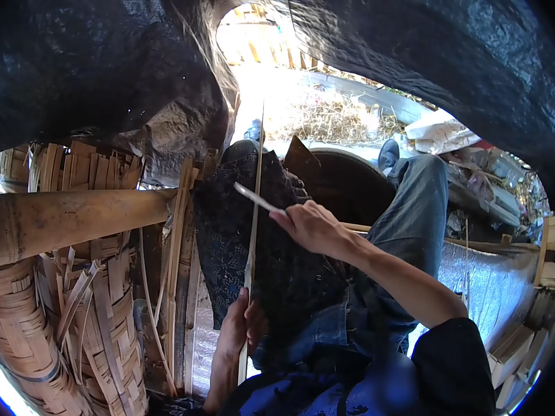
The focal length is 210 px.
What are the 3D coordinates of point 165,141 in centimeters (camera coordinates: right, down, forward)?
(-38.4, -22.7, 63.6)

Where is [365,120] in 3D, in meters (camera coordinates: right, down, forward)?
(0.461, -0.445, 0.964)

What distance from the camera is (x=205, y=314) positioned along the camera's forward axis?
51.2 cm

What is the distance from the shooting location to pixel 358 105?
0.963m

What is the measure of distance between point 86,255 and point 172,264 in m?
0.232

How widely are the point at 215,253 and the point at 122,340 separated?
1.316ft

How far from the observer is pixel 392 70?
1.401ft

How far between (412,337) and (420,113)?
3.591 feet

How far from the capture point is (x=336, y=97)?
966 mm

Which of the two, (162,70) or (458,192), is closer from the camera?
(162,70)

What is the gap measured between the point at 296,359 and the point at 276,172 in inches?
13.70

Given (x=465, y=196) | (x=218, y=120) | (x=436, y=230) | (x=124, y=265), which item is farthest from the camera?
(x=465, y=196)

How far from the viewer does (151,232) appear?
541mm

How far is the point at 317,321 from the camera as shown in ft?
0.991

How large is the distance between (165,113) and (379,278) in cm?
67.6

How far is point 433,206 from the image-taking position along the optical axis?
35.2cm

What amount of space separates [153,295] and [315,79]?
1.185m

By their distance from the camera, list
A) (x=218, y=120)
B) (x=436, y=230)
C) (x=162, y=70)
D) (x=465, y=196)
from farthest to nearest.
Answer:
1. (x=465, y=196)
2. (x=218, y=120)
3. (x=436, y=230)
4. (x=162, y=70)

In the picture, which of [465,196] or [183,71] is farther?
[465,196]

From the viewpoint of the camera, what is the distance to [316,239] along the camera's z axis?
1.080 ft

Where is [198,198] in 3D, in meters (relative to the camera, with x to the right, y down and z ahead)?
(-0.154, -0.018, 0.397)

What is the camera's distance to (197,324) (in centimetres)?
51.0
